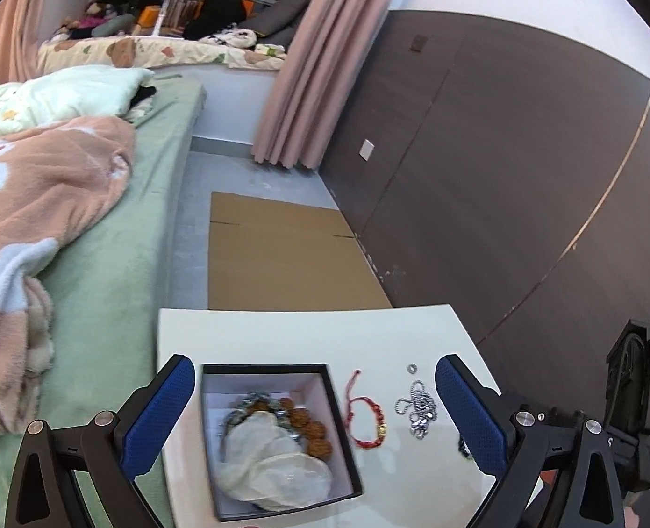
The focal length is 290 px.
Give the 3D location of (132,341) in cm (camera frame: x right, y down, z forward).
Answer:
(-18.9, 7.5, 22.9)

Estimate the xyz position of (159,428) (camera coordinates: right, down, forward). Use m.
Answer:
(-0.052, 0.052, 0.069)

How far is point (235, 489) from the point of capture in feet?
0.47

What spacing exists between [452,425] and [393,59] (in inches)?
59.95

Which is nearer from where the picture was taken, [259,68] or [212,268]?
[212,268]

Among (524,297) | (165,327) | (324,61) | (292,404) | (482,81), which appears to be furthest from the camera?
(324,61)

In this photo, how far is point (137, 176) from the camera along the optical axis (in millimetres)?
418

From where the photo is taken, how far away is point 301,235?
49.60 inches

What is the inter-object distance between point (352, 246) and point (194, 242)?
27.68 inches

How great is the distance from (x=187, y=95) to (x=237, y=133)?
66.3 centimetres

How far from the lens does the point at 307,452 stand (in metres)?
0.20

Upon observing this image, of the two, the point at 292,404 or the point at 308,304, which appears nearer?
the point at 292,404

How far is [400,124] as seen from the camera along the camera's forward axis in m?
1.14

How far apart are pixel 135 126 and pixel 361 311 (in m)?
0.67

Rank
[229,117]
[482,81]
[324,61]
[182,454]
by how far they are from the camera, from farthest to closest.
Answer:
[229,117], [324,61], [482,81], [182,454]

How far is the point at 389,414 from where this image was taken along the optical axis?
28.1 centimetres

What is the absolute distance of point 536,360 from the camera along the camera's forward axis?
1.884 feet

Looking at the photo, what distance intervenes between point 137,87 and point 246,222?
72.7 cm

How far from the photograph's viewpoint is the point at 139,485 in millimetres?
138

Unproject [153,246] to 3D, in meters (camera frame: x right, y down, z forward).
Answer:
(-0.232, -0.026, 0.341)

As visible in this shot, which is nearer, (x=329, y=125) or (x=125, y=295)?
(x=125, y=295)

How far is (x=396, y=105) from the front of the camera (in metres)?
1.15

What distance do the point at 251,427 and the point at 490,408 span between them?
176 millimetres
